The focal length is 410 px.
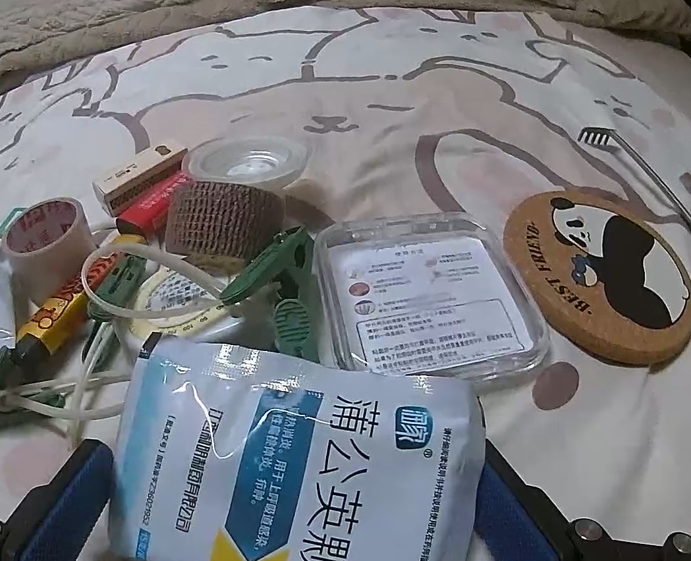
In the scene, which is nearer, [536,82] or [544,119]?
[544,119]

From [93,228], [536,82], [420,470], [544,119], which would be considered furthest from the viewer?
[536,82]

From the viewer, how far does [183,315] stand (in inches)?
4.64

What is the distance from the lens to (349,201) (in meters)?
0.192

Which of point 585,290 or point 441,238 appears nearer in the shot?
point 585,290

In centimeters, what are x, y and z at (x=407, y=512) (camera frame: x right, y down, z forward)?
(1.6, 5.1, 8.1)

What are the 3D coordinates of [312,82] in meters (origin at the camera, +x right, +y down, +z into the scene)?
(-0.023, -0.170, 0.319)

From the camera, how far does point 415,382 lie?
0.096 meters

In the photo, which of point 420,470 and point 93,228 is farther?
point 93,228

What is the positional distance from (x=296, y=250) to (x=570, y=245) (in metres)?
0.115

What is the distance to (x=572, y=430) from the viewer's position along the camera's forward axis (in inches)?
4.19

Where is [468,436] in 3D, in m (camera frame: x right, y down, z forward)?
(0.030, 0.036, 0.088)

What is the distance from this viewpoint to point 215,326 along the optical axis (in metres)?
0.112

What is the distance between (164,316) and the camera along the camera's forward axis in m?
0.113

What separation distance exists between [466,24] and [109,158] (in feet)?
1.652

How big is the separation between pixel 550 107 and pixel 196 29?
49.3 centimetres

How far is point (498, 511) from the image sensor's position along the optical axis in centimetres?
8.0

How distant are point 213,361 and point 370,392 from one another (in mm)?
40

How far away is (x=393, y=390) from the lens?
9.4cm

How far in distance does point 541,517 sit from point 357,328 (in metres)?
0.084

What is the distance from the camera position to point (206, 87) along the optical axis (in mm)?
331

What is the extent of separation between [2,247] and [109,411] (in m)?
0.100

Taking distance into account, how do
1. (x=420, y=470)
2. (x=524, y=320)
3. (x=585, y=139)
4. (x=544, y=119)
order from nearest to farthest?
(x=420, y=470) < (x=524, y=320) < (x=585, y=139) < (x=544, y=119)
